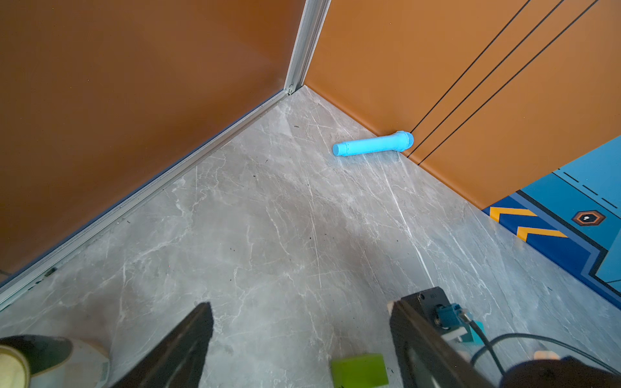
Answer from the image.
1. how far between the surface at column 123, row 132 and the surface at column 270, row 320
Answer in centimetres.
30.1 cm.
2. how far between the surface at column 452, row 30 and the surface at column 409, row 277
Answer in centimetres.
44.9 cm.
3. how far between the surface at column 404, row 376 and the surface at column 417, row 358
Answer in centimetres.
1.5 cm.
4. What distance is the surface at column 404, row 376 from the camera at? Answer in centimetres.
8.5 cm.
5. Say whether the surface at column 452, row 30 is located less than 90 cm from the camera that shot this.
Yes.
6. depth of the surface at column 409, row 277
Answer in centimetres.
38.7 cm.
